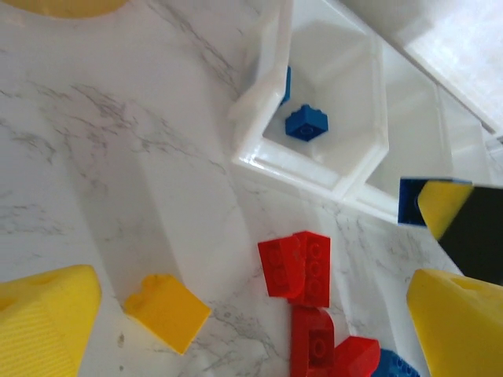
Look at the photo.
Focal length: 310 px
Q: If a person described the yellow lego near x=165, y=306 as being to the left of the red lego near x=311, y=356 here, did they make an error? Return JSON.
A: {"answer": "no"}
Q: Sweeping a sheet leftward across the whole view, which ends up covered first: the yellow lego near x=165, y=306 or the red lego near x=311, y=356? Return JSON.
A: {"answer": "the red lego"}
